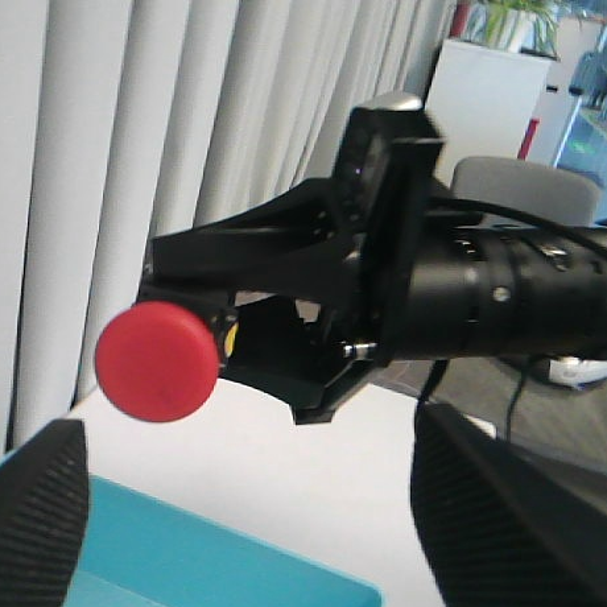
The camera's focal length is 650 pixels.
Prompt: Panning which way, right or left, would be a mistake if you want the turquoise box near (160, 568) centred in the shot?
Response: right

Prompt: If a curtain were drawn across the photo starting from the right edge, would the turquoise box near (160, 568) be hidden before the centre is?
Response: no

